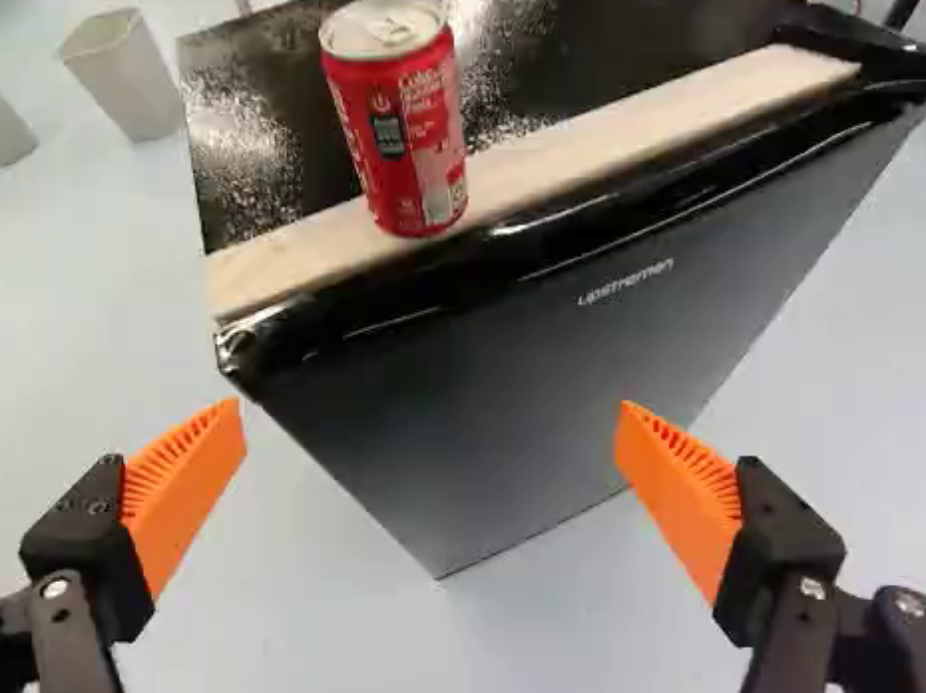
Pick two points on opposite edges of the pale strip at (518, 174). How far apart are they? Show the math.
Physical size ≈ 42.6 cm
Edge pixels: (209, 292), (825, 57)
Size in the image = sqrt((825 - 209)^2 + (292 - 57)^2) = 659 px
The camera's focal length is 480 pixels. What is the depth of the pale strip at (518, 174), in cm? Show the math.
Depth = focal length * physical size / size in the image = 480 * 42.6 / 659 = 31.0 cm
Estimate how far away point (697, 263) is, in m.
0.33
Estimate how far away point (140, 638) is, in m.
0.87
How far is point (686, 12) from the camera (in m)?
0.38
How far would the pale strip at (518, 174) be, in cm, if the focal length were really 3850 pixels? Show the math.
Depth = focal length * physical size / size in the image = 3850 * 42.6 / 659 = 248.9 cm
